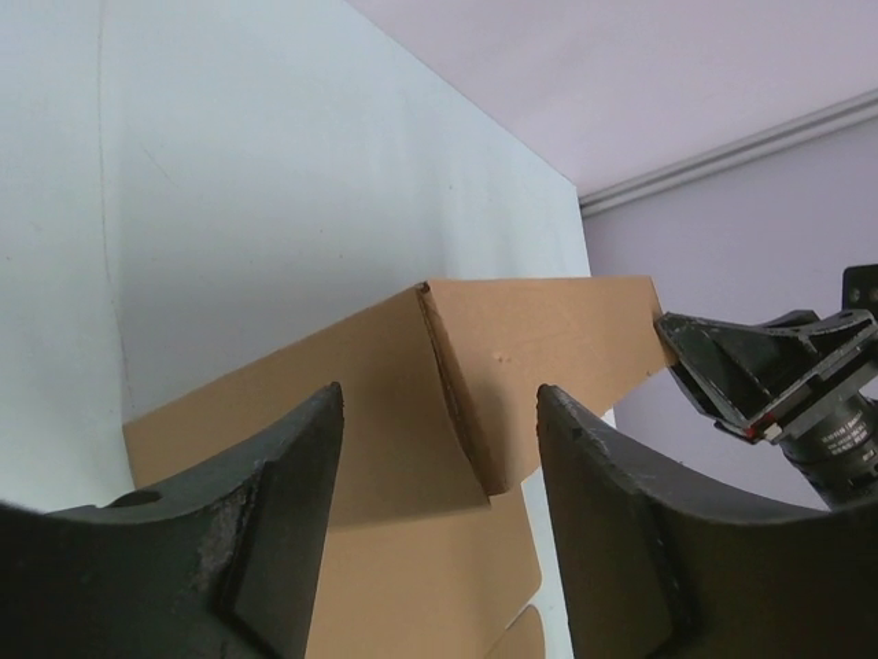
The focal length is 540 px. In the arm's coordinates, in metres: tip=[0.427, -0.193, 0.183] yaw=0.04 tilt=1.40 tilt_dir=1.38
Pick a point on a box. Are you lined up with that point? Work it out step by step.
Box: pixel (431, 569)
Spot straight below the gripper: (437, 397)
Gap right in the image ≈ 0.216 m
Gap up in the image ≈ -0.048 m
Image right, in the arm's axes = (cos(yaw), sin(yaw)) = (cos(0.04), sin(0.04)) = (0.999, 0.040)
Image up, in the arm's axes = (-sin(yaw), cos(yaw)) = (-0.040, 0.999)
Move = gap right × image right + gap up × image up = 0.216 × (0.999, 0.040) + (-0.048) × (-0.040, 0.999) = (0.218, -0.039) m
Target = tip + move = (0.427, -0.193) + (0.218, -0.039) = (0.645, -0.232) m
Length of the move = √(0.218² + (-0.039)²) = 0.221 m
Lined up (within 0.02 m)? 0.221 ≥ 0.02, so no
